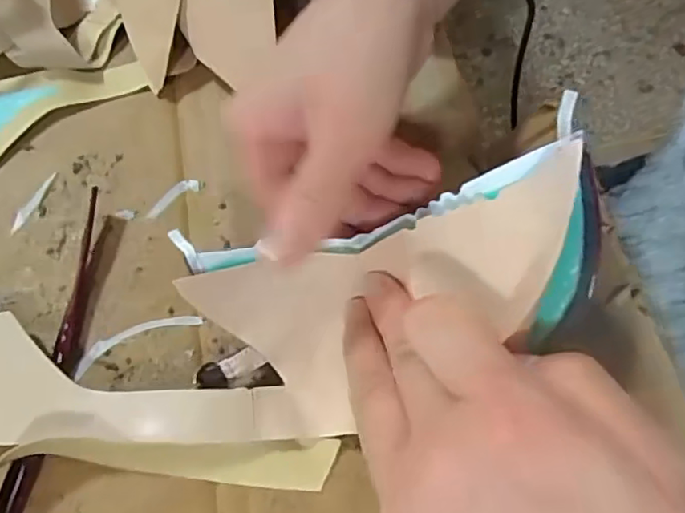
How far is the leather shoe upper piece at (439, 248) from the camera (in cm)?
20.2
